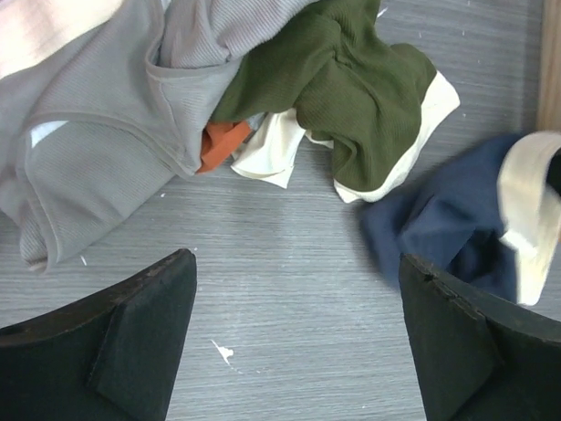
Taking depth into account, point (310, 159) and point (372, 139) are seven centimetres apart.
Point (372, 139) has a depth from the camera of twenty-five centimetres.
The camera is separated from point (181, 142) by twenty-six centimetres.
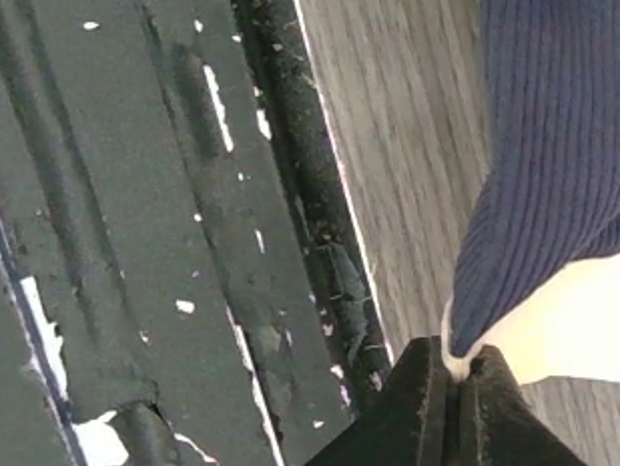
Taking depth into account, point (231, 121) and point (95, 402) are seven centimetres apart.
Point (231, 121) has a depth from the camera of eighteen centimetres.
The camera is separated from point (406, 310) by nineteen centimetres.
